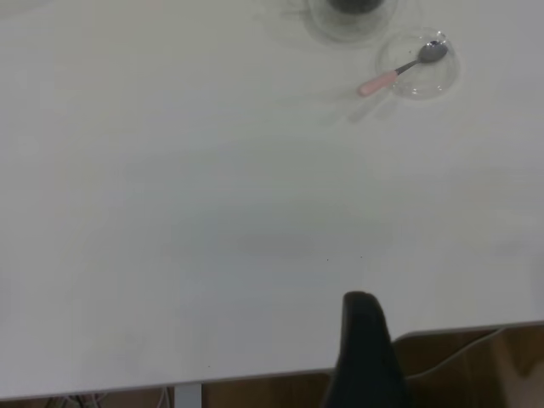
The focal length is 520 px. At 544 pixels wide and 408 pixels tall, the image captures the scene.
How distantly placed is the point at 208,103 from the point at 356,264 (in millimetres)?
239

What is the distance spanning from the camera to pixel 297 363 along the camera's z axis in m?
0.448

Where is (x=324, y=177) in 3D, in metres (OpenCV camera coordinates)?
(0.047, -0.033, 0.525)

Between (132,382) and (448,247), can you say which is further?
(448,247)

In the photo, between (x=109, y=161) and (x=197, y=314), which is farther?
(x=109, y=161)

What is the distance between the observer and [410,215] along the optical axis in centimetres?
50.5

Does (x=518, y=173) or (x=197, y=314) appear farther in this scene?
(x=518, y=173)

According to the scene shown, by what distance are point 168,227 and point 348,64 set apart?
0.271 metres

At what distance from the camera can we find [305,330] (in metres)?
0.460

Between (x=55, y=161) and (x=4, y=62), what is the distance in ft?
0.507

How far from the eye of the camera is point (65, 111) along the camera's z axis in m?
0.567

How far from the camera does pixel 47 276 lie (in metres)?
0.487

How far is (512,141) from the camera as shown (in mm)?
537

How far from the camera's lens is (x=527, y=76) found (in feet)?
1.870

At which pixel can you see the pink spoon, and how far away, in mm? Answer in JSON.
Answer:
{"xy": [378, 83], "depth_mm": 568}

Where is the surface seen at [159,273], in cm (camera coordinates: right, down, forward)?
(-11.0, 5.9, 48.6)

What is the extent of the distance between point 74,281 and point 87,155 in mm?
136

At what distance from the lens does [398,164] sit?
0.529 m
